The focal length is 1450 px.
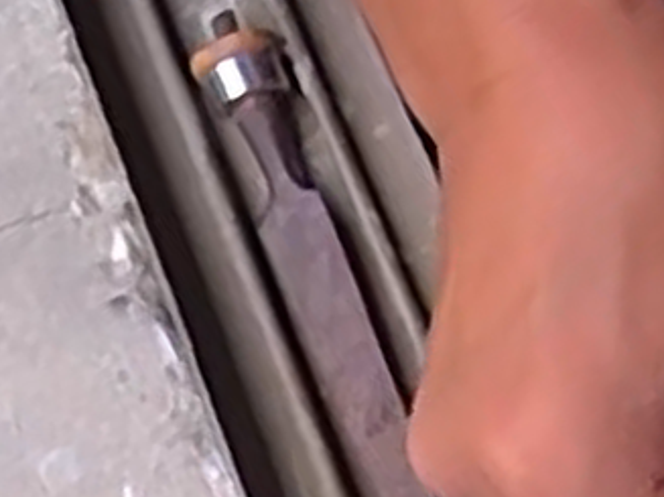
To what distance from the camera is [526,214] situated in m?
0.242

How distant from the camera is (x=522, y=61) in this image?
250mm

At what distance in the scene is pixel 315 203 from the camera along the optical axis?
1.080 ft

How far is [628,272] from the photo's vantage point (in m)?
0.226

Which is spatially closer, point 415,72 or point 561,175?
point 561,175

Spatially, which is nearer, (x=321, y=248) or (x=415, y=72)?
(x=415, y=72)

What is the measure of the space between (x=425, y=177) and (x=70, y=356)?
93 mm

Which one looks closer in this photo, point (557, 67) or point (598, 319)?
point (598, 319)

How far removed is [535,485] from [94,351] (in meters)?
0.151

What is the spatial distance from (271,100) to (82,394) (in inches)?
3.21

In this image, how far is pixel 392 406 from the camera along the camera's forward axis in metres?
0.318

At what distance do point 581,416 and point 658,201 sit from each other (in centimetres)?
3.9

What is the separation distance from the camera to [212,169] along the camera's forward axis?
33.6cm

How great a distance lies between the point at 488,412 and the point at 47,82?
0.181 m

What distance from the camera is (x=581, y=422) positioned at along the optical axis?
0.219 m

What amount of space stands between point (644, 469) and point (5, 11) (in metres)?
0.222

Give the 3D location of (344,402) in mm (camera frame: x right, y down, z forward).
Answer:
(3, 34, 324)

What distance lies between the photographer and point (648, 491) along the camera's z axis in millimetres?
221

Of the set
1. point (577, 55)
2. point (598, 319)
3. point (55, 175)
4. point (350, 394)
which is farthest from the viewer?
point (55, 175)

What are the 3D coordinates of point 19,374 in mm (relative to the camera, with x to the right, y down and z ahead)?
(-73, 29, 345)

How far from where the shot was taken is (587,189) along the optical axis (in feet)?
0.773

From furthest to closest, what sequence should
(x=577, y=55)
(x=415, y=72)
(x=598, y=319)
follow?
(x=415, y=72), (x=577, y=55), (x=598, y=319)

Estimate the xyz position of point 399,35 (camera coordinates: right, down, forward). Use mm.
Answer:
(13, -41, 278)
